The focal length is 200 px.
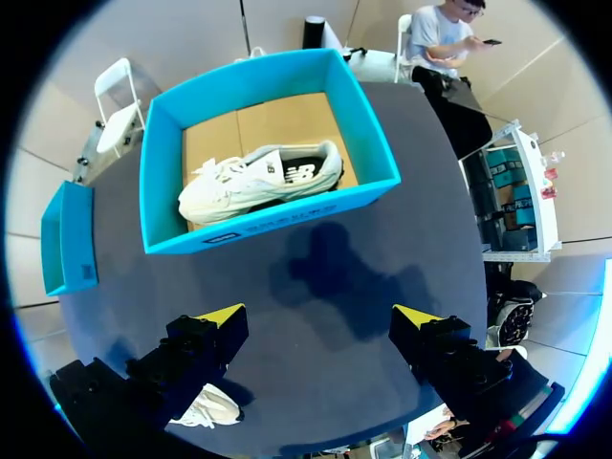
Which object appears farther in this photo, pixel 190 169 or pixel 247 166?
pixel 190 169

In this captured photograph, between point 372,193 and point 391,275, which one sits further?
point 391,275

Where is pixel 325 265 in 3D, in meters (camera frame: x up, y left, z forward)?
(-0.056, -0.011, 0.370)

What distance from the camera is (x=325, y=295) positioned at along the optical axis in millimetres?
366

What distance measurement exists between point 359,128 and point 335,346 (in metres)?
0.410

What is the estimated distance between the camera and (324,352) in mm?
357

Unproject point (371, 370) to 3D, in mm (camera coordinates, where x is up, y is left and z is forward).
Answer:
(-300, -115, 363)

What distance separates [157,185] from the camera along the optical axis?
25.1cm

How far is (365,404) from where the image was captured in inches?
13.92

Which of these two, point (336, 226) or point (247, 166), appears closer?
point (247, 166)

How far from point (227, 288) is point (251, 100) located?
1.313 ft

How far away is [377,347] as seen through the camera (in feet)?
1.209

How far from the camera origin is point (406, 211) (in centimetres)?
39.6

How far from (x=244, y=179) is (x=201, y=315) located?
288 millimetres

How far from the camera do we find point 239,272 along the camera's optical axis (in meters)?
0.352

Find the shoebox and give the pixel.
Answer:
[268,224]

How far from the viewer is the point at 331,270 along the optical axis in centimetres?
37.0

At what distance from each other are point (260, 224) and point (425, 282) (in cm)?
35.6
